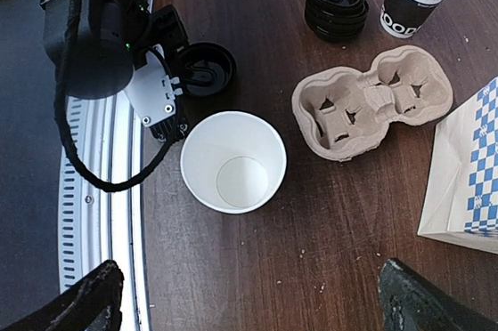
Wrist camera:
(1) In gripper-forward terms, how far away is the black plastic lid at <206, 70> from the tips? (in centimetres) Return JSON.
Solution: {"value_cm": 32.0}
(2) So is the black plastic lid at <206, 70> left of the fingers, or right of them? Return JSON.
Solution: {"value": "left"}
